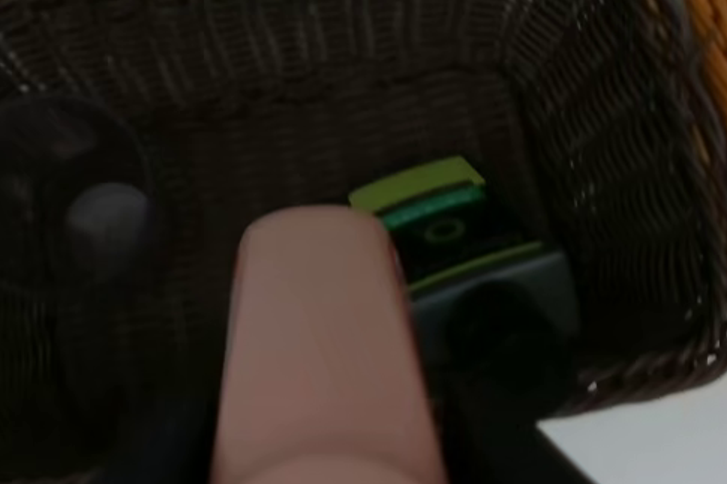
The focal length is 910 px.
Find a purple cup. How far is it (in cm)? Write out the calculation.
Position in the image: (53, 198)
Endpoints: (40, 96), (61, 293)
Span in the image = sqrt((61 - 40)**2 + (293 - 96)**2) = 198 px
True span ~ 9.5 cm
Distance from the camera = focal length * true span / span in the image = 910 * 9.5 / 198 = 43.7 cm
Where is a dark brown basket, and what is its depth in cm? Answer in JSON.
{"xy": [660, 18], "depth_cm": 34.8}
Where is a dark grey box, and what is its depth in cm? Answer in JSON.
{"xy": [481, 271], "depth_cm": 35.2}
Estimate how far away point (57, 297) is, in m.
0.43
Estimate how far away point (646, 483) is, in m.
0.41
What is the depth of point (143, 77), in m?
0.44
